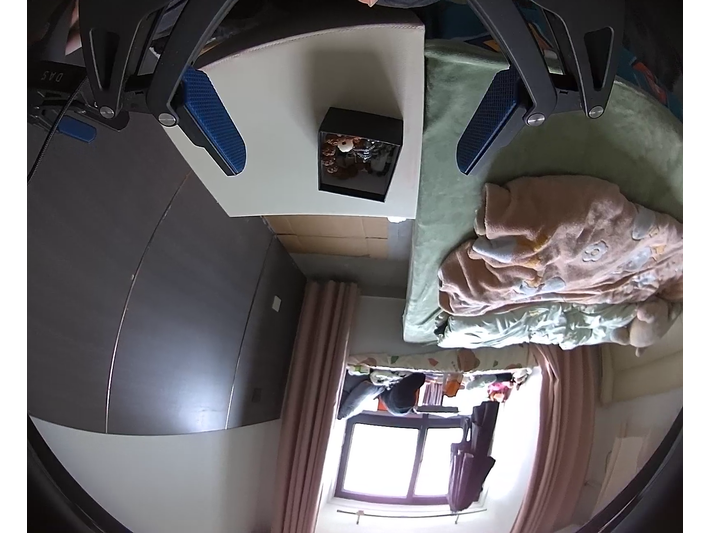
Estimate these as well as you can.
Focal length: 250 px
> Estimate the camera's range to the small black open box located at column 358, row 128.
28.4 centimetres.
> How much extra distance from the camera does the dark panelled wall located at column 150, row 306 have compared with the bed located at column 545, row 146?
34.7 centimetres.
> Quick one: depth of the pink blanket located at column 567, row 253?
35.1 centimetres.
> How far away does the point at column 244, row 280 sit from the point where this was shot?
121.0 centimetres.
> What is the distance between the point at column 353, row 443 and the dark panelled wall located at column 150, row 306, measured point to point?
252.8 centimetres.
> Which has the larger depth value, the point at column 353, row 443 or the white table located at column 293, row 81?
The point at column 353, row 443.
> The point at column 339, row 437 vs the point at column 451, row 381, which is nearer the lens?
The point at column 451, row 381.
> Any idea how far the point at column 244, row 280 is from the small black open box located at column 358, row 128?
112.7 centimetres.
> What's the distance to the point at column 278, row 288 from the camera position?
158.6 centimetres.
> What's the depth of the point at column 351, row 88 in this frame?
27.2 centimetres.
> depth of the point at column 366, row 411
229.1 centimetres.
